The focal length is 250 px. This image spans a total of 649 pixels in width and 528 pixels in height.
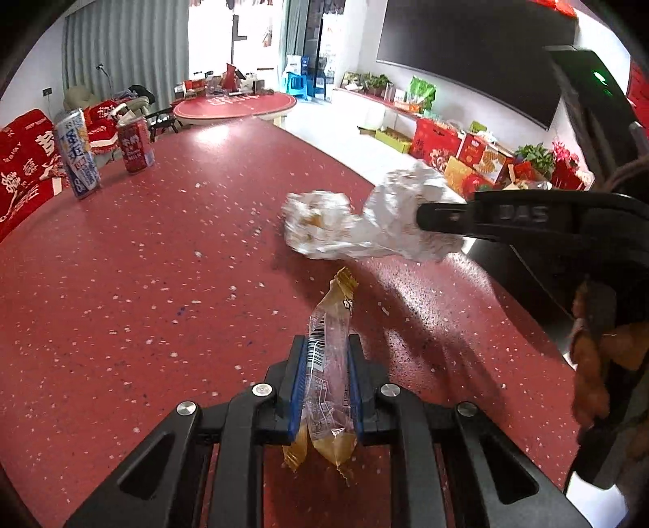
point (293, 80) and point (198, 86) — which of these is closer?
point (198, 86)

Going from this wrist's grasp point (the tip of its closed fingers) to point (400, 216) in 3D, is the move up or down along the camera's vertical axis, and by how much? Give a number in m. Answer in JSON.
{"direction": "up", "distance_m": 0.075}

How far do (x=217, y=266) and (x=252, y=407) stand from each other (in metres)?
0.142

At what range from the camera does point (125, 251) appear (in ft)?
0.600

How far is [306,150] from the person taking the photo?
336 mm

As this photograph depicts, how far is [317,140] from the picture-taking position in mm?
1741

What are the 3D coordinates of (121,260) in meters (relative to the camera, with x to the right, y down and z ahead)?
(-0.191, -0.018, 0.176)

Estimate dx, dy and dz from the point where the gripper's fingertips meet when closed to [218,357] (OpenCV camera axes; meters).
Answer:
(-0.067, 0.014, 0.010)

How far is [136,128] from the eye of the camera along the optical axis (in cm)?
23.1

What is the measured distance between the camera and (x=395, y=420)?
2.57 inches

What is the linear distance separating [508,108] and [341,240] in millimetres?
1983

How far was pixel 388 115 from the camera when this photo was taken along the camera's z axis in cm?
188.8

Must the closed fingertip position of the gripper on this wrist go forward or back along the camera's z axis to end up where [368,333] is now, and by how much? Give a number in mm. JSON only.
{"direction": "forward", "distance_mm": 33}

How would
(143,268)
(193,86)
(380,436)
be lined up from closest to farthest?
(380,436), (143,268), (193,86)

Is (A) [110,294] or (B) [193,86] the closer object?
(A) [110,294]

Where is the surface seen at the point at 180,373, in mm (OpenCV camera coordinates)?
(-91, 58, 130)

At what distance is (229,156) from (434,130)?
1.754m

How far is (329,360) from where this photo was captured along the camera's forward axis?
0.109 m

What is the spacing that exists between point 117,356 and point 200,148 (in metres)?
0.337

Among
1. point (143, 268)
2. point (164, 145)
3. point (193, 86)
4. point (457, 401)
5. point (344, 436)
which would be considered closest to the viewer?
point (344, 436)

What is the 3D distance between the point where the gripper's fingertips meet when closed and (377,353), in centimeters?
4.3

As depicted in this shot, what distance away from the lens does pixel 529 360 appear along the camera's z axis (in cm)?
15.8

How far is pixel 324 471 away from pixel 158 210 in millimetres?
280

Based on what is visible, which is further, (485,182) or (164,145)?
(485,182)

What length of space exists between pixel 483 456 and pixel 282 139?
1.425 feet

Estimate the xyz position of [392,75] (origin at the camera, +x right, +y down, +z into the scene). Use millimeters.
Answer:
(680, -2098, 1893)

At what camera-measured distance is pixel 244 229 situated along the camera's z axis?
0.214m
